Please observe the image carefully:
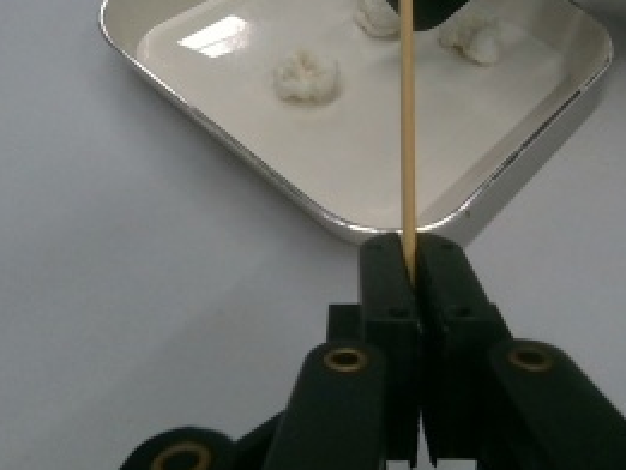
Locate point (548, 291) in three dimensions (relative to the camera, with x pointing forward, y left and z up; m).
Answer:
(0.153, -0.072, -0.017)

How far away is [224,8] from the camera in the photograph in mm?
219

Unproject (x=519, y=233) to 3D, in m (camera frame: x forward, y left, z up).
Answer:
(0.165, -0.067, 0.000)

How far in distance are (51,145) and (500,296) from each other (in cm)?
15.1

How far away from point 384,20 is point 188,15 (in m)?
0.08

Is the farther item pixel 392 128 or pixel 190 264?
pixel 392 128

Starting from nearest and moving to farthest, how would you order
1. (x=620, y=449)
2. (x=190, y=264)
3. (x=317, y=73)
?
(x=620, y=449) < (x=190, y=264) < (x=317, y=73)

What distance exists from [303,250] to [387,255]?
0.222 ft

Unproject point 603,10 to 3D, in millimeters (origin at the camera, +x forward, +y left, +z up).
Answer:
(237, -137, 106)

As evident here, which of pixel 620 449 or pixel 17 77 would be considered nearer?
pixel 620 449

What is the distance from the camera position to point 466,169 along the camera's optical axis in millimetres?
176

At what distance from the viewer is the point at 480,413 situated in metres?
0.07

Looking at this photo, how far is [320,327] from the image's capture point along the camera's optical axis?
14.4cm

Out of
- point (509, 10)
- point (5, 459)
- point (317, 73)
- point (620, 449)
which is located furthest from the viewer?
point (509, 10)

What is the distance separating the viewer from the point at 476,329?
6.9cm

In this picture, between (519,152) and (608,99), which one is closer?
(519,152)

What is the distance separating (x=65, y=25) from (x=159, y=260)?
0.387ft

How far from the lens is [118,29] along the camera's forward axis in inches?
7.59

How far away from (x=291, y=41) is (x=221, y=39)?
27mm

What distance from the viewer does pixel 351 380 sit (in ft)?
0.20

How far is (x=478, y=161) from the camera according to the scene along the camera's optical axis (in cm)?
17.8

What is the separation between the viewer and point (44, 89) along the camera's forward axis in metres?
0.19

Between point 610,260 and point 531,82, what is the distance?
81 mm
